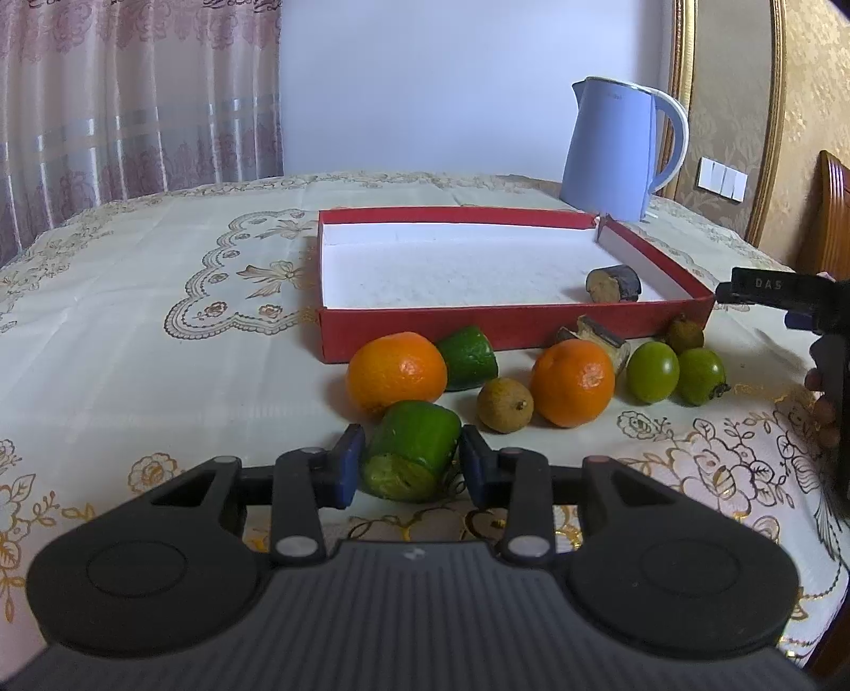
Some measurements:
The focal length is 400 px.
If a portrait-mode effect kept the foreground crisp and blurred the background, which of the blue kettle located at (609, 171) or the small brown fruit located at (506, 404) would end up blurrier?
The blue kettle.
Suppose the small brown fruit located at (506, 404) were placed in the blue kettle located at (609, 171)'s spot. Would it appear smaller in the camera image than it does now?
Yes.
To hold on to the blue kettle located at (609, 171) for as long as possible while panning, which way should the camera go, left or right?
Right.
